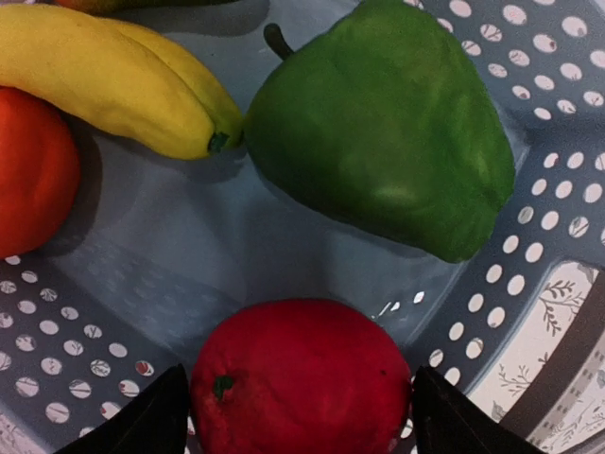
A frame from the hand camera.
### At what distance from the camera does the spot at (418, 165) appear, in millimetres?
74

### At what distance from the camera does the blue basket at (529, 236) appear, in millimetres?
104

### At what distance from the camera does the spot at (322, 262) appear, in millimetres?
139

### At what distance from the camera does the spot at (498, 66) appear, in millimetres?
106

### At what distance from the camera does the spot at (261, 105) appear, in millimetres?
71

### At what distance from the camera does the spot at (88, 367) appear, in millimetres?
103

